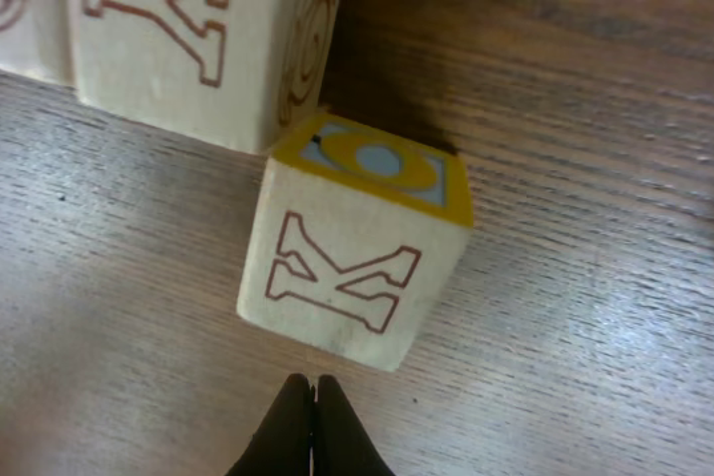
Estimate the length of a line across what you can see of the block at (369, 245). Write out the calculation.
Physical span ≈ 2.9 cm
Edge pixels: (258, 207), (449, 274)
Span in pixels = √((449 − 258)² + (274 − 207)²) = 202 px
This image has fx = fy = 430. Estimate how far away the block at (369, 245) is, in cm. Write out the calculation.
Distance = focal length × physical span / span in pixels = 430 × 2.9 / 202 = 6.2 cm
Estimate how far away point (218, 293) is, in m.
0.12
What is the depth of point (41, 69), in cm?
5.9
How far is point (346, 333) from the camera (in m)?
0.07
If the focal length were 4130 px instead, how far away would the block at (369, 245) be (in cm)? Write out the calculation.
Distance = focal length × physical span / span in pixels = 4130 × 2.9 / 202 = 59.3 cm
